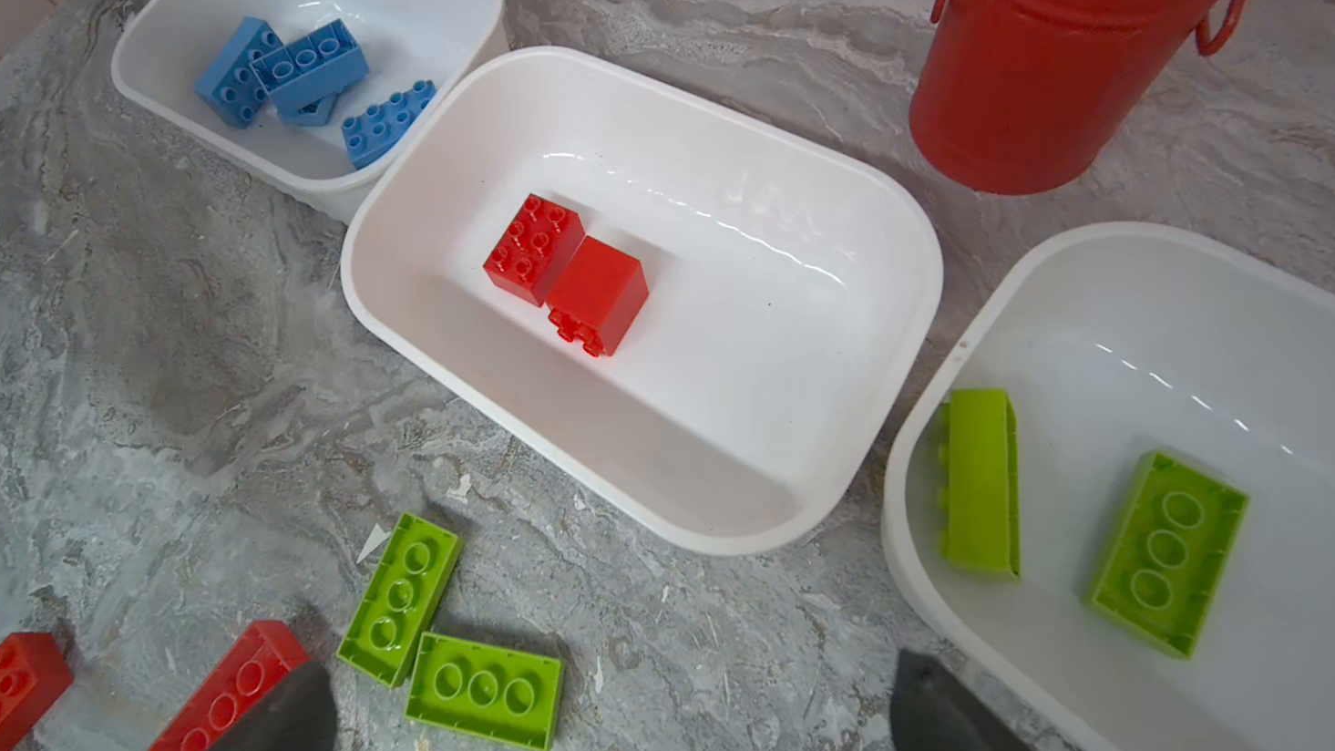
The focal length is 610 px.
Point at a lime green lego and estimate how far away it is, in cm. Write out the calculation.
Position in the image: (1159, 573)
Opposite edges: (1135, 632), (1201, 473)
Size in the image = √((1201 - 1135)² + (632 - 473)²) = 172 px
True size ≈ 6.4 cm
Depth = focal length · true size / size in the image = 610 · 6.4 / 172 = 22.7 cm
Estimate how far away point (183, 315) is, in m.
0.38
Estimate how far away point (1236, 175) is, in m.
0.29
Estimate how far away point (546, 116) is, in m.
0.34
